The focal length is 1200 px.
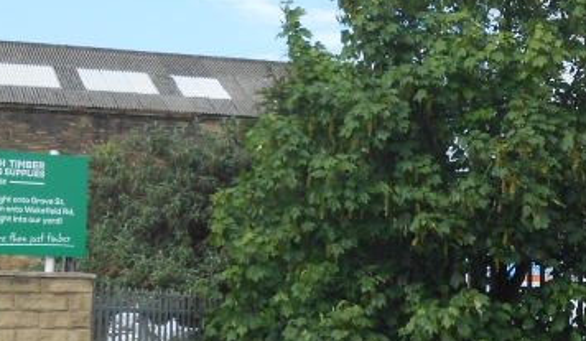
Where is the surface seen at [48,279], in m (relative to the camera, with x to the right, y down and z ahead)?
(-2.55, 1.15, 12.86)

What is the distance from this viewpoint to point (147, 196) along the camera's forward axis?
2168 centimetres

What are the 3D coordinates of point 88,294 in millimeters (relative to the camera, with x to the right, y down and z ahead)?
(-2161, 1314, 12918)

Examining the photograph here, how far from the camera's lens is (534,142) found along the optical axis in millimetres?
12611

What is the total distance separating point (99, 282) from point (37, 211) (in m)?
7.51

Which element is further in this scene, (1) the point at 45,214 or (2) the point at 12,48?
(2) the point at 12,48

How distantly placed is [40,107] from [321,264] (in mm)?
19565

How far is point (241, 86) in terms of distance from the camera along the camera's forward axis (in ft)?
112

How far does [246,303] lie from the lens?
14.1 meters

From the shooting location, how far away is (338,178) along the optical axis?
1330 centimetres

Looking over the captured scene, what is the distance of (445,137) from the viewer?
13646 mm

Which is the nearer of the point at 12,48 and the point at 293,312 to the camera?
the point at 293,312

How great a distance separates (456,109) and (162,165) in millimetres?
9581

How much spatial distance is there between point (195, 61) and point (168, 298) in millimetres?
21822

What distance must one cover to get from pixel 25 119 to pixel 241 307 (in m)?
18.9

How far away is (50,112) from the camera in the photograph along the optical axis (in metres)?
31.7

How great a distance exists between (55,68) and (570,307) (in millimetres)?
23353

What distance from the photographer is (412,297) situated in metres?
13.4

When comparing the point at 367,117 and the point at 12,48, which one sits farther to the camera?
the point at 12,48

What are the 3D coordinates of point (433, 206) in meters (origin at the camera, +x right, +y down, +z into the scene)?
(1.55, 0.39, 13.12)

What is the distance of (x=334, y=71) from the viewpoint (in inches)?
538
